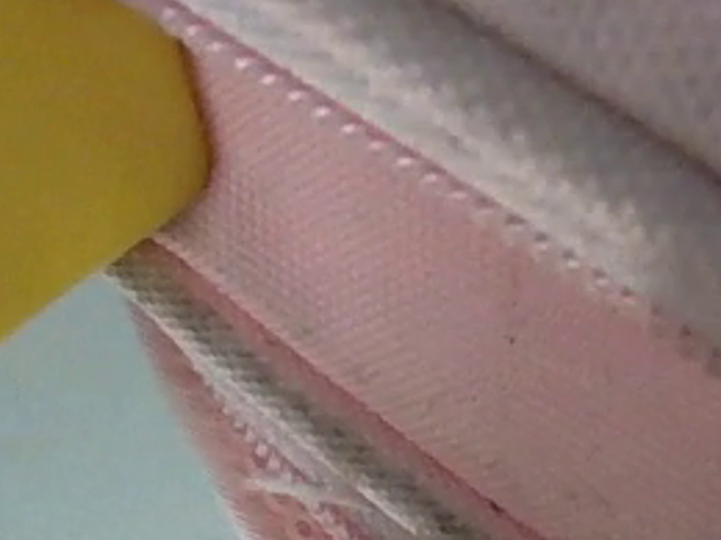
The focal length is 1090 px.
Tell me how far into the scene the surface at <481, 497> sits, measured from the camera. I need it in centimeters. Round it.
The surface at <481, 497> sits about 8 cm away.
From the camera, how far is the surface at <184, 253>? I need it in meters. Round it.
I'd say 0.08 m.
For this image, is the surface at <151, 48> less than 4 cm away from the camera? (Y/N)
N
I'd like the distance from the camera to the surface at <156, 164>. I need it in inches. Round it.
Estimated at 3 in.
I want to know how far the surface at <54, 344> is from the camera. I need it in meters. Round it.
Estimated at 0.24 m.
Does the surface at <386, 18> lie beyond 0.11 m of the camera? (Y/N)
N
